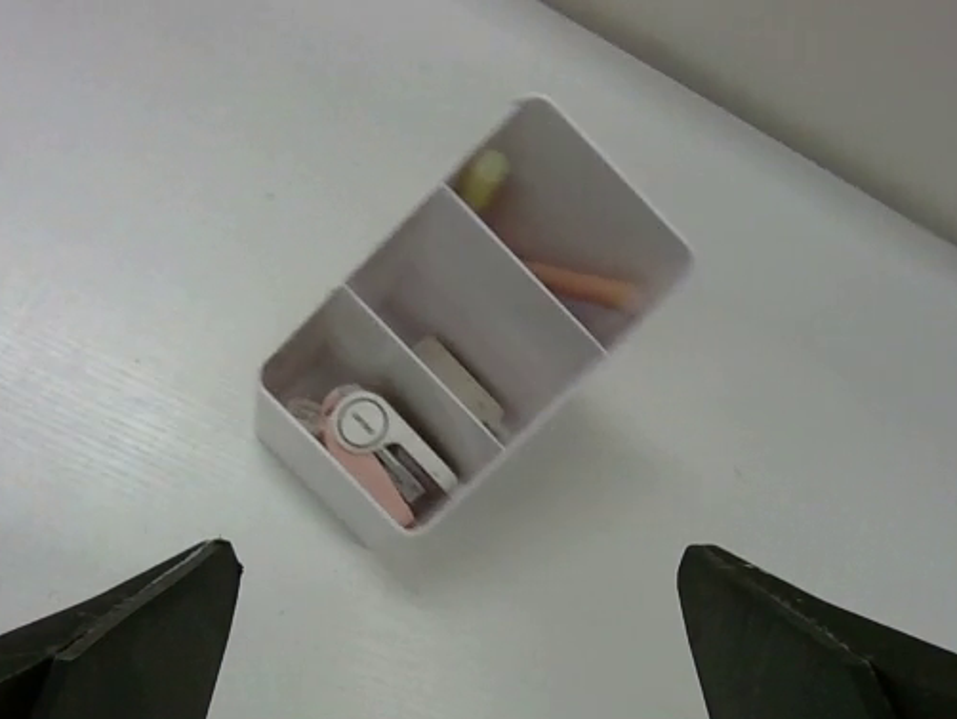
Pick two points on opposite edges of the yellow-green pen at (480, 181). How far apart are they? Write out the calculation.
True size ≈ 2.2 cm
Opposite edges: (465, 201), (502, 155)
Size in the image = √((502 - 465)² + (201 - 155)²) = 59 px
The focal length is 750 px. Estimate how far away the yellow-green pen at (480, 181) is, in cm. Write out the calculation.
Distance from the camera = focal length × true size / size in the image = 750 × 2.2 / 59 = 28.0 cm
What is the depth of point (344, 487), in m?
0.313
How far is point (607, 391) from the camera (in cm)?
41.6
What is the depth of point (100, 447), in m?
0.332
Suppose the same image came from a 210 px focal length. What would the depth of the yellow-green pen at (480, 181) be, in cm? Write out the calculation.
Distance from the camera = focal length × true size / size in the image = 210 × 2.2 / 59 = 7.8 cm
